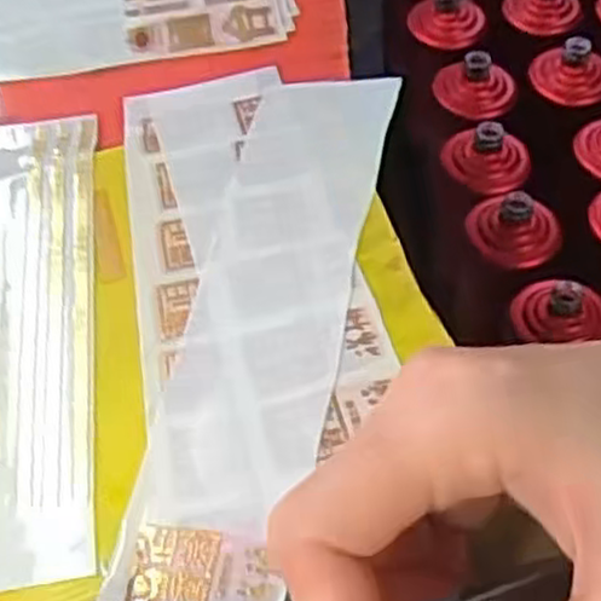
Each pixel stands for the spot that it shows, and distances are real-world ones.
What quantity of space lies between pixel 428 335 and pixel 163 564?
0.480ft

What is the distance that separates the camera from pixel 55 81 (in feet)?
1.760

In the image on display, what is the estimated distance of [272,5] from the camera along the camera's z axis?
22.21 inches

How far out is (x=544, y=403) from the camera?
0.171 meters

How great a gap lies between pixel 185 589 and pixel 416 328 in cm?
14.7

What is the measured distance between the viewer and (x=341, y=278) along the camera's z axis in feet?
1.343

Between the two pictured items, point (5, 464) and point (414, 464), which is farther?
point (5, 464)

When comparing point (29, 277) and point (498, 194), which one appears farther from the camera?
point (498, 194)

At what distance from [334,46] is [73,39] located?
0.158 metres

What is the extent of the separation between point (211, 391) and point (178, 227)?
0.322 ft

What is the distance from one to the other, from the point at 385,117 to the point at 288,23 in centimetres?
12.1

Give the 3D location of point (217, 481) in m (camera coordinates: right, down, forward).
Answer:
(-0.034, 0.073, 0.356)

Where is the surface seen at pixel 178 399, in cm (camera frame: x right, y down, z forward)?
(-5.2, 4.3, 38.4)

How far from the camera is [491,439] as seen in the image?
0.551ft

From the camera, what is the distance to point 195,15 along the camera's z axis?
564mm

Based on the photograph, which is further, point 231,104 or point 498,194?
point 498,194

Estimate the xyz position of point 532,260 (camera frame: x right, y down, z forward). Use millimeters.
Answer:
(196, -33, 744)

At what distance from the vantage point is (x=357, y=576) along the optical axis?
169mm

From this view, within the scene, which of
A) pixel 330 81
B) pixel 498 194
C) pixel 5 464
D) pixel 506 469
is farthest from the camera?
pixel 498 194

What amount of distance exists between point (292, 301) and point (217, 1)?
246mm

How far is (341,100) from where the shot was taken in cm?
48.7

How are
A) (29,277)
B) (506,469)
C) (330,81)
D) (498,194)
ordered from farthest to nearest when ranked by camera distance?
(498,194) > (330,81) > (29,277) > (506,469)

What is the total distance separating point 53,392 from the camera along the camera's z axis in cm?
39.7
